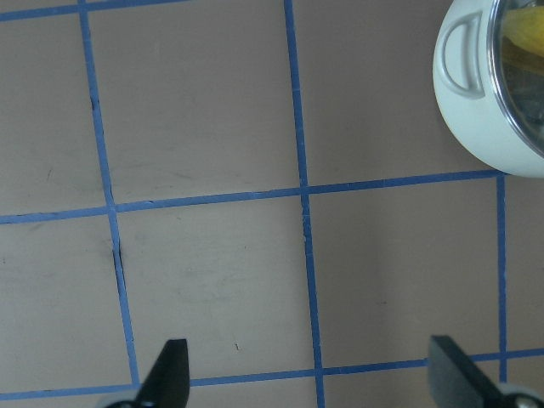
In the camera picture, the jaws need to travel toward the lid by going up.
To reach the lid, the hand has to go right.
Along the gripper's pointing direction, the lid lies ahead of the fingertips by 24 cm.
